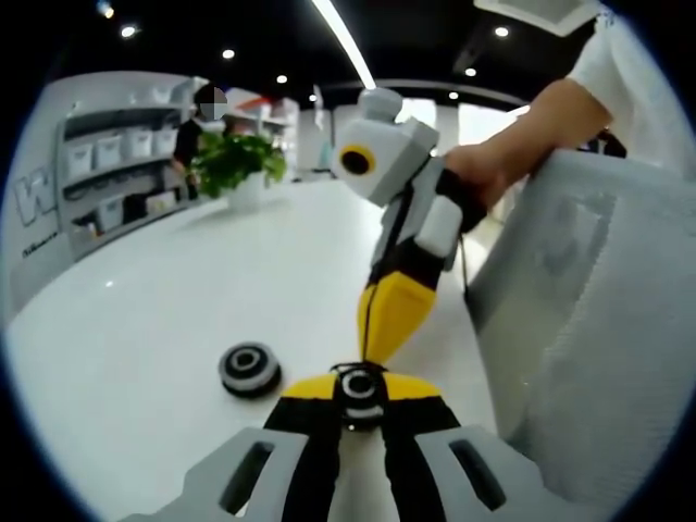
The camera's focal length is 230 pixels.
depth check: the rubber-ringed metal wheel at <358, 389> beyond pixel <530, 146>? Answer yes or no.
No.

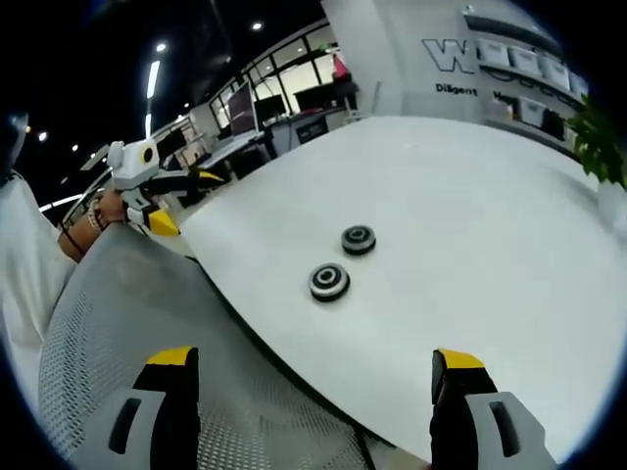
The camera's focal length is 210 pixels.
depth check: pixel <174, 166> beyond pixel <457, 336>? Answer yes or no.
Yes.

